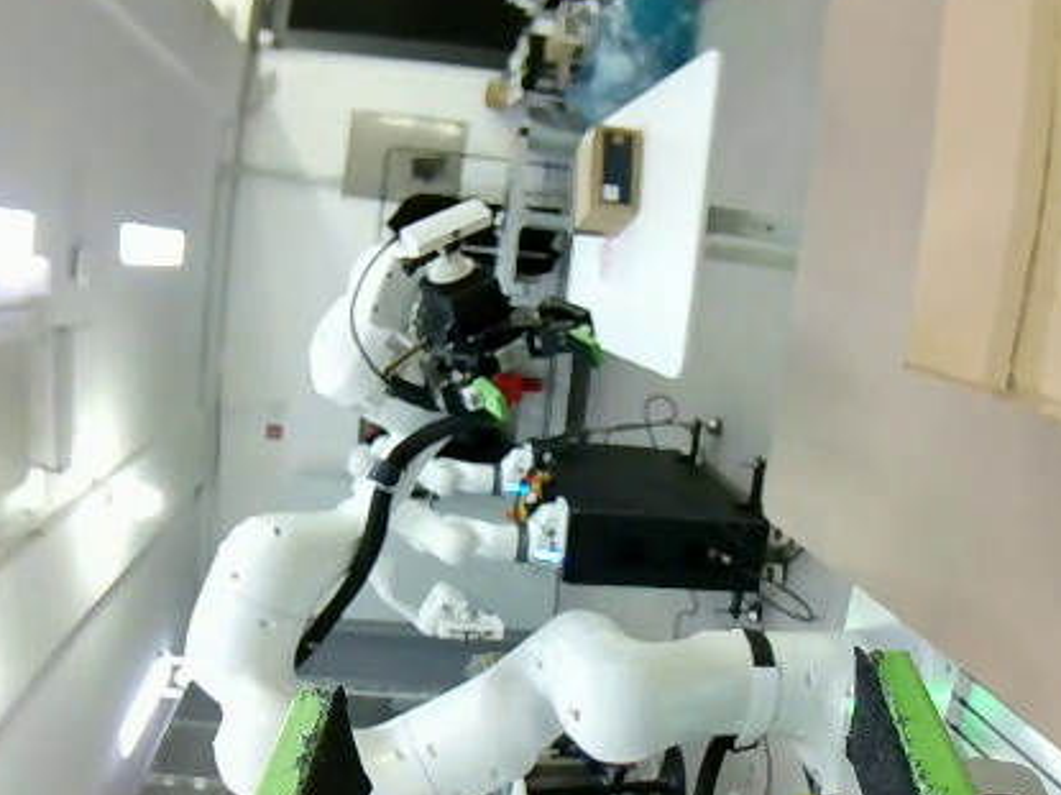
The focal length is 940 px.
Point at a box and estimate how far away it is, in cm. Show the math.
Pixel: (609, 149)
Endpoints: (605, 234), (610, 127)
Apparent size = sqrt((610 - 605)^2 + (234 - 127)^2) = 107 px
Physical size ≈ 23.4 cm
Depth = focal length * physical size / apparent size = 940 * 23.4 / 107 = 205.6 cm
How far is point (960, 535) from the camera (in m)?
0.67
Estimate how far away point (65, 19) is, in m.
2.46
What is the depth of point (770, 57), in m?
2.97
